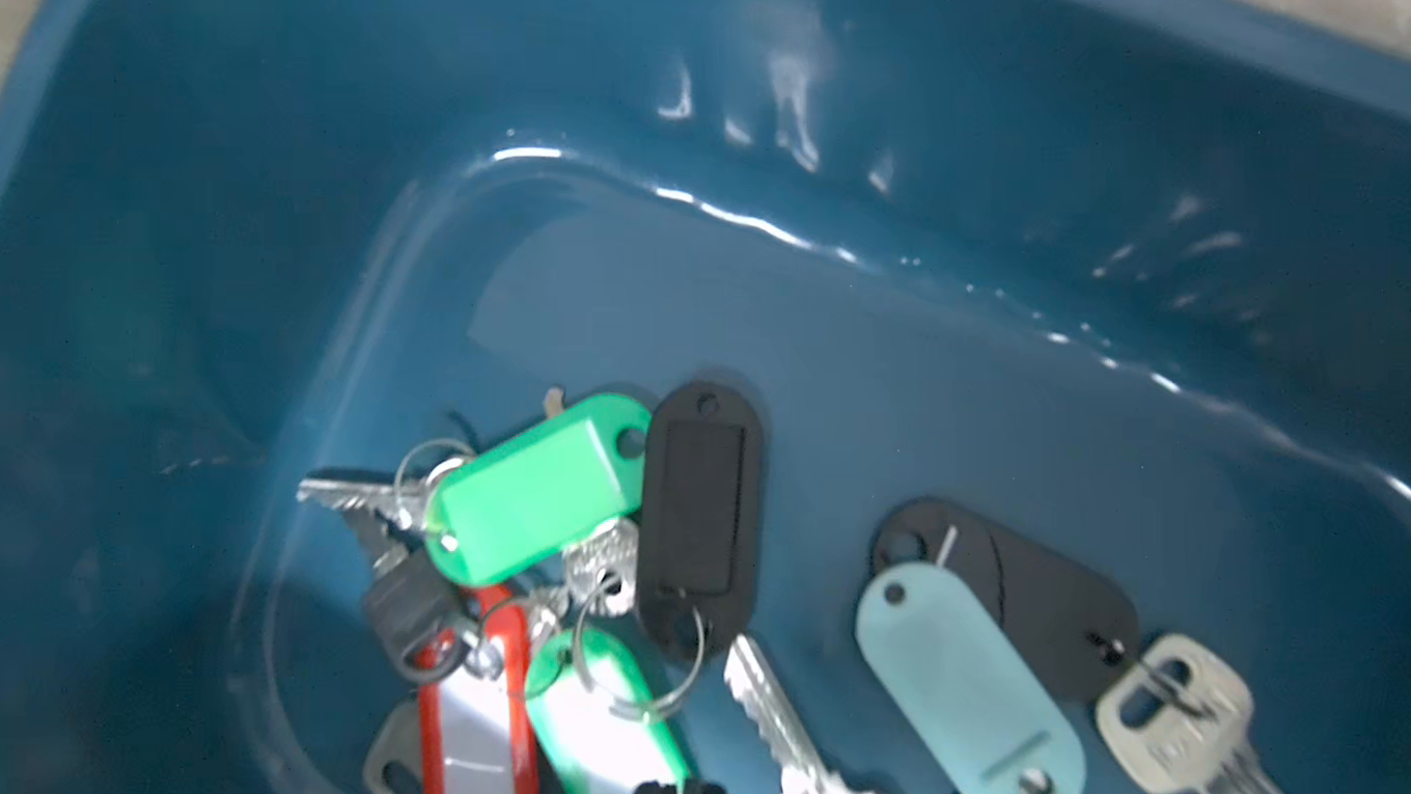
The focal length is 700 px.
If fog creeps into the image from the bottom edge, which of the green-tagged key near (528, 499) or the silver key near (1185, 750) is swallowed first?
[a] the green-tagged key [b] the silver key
b

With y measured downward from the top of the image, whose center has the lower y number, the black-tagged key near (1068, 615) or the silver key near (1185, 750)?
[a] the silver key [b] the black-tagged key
b

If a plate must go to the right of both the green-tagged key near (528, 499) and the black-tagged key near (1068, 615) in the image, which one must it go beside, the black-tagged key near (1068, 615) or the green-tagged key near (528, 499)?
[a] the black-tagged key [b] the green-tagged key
a

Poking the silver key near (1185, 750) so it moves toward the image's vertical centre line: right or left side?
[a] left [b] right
b

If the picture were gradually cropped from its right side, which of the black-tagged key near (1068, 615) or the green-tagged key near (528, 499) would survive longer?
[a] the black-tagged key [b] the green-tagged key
b

